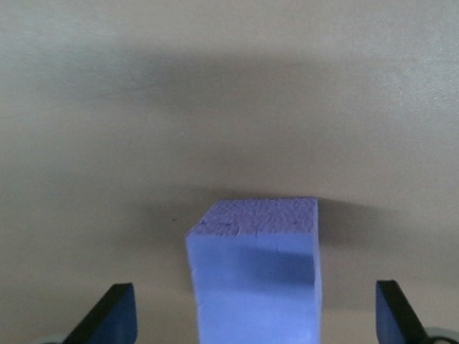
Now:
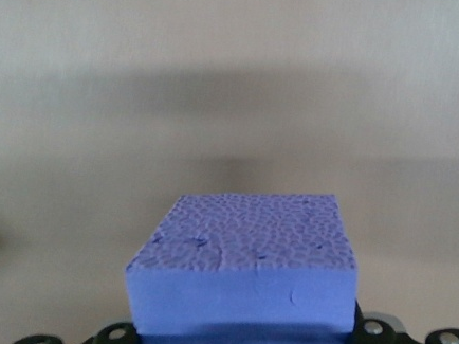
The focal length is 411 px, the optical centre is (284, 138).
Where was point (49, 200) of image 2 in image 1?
[8, 242]
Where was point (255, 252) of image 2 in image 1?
moved
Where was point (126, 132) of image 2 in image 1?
[98, 182]
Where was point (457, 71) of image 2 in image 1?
[454, 161]
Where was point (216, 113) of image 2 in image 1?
[195, 174]
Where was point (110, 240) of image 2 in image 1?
[70, 291]
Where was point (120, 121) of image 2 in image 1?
[92, 169]
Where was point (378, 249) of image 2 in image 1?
[352, 333]
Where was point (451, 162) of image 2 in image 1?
[437, 253]
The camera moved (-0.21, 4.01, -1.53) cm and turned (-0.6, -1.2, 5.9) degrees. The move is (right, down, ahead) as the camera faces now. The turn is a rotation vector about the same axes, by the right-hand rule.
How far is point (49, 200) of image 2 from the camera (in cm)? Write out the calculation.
In image 1: (8, 242)
Lens distortion: small
Without the rotation = (8, 242) rotated by (0.6, 1.2, -5.9) degrees = (33, 263)
Parallax in y = 263 - 200 = 63 px
Pixels from centre = 263 - 138 = 125 px
Depth = (focal length · move down - pixels from centre · move ahead) / parallax = (411 · 4.01 - 125 · (-1.53)) / 63 = (1648.11 - (-191.25)) / 63 = 1839.36 / 63 = 29.2 cm
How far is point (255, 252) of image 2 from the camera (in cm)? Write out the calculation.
In image 1: it moved, so can't triangulate
Estimated depth ≈ 11.9 cm
